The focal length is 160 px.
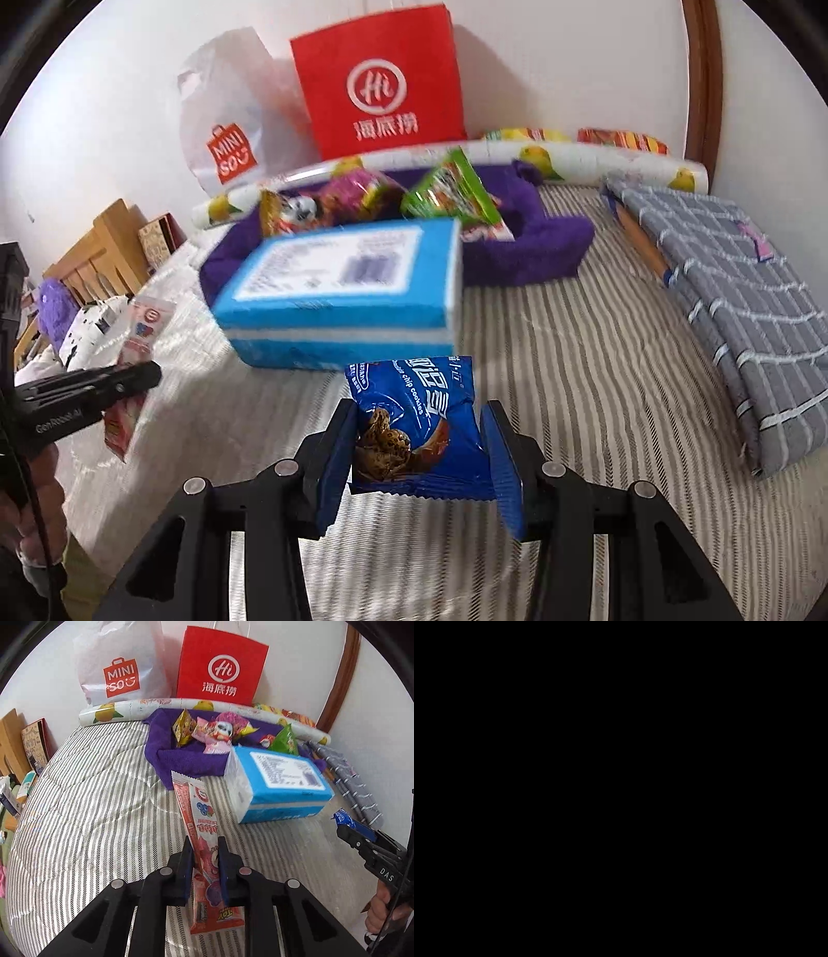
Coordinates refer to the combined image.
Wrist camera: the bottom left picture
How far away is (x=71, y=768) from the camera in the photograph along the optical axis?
208 mm

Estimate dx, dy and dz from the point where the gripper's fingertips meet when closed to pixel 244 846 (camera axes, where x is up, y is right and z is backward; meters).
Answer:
(-0.018, 0.047, -0.042)

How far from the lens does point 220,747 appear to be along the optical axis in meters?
0.235

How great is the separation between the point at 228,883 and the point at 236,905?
0.040 feet

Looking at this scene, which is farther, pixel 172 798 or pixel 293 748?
pixel 293 748

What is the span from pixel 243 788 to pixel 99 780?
204 millimetres

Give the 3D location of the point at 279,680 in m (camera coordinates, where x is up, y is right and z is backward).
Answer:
(0.458, 0.286, -0.428)

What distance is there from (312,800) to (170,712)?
13.41 inches

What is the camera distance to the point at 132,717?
0.322 metres

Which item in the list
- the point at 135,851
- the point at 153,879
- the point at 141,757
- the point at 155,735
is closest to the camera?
the point at 153,879

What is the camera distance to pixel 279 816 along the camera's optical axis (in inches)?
7.71

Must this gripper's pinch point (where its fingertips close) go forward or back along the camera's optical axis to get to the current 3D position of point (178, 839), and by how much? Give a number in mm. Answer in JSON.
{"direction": "forward", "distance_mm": 36}

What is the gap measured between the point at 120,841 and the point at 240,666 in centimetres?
46.9

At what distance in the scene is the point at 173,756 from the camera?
0.201 meters

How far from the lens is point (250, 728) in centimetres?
27.7

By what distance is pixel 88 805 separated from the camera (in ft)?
0.563

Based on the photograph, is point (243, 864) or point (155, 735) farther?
point (155, 735)

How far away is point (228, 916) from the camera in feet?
0.274

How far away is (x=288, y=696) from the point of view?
1.580 ft

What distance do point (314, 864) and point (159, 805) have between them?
22.4 centimetres

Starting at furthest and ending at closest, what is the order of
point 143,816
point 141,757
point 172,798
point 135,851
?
point 141,757 → point 172,798 → point 143,816 → point 135,851

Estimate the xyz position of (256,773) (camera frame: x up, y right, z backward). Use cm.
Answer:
(3.0, 5.9, -17.0)

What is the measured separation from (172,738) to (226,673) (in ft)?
0.844

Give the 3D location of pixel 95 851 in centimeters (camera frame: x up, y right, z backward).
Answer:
(-5.5, -11.6, -13.6)

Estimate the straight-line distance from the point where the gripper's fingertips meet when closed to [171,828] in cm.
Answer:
5.8

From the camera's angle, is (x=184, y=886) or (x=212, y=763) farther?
(x=212, y=763)

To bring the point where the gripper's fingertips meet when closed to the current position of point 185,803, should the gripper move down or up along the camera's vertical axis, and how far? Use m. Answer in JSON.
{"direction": "up", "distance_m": 0.032}
